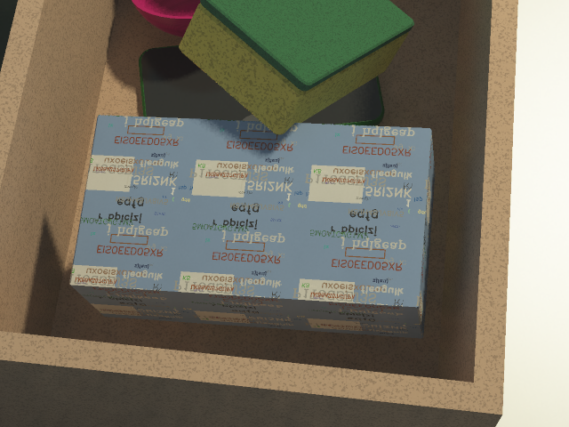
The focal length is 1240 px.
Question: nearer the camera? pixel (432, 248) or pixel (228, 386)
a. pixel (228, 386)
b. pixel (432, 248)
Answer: a. pixel (228, 386)

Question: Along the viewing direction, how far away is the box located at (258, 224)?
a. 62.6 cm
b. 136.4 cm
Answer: a. 62.6 cm

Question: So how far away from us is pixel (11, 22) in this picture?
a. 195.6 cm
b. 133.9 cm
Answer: a. 195.6 cm

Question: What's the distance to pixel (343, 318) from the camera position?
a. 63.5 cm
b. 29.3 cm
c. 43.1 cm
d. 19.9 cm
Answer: a. 63.5 cm

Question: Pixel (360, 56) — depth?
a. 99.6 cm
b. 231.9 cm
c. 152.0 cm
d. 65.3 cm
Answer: d. 65.3 cm

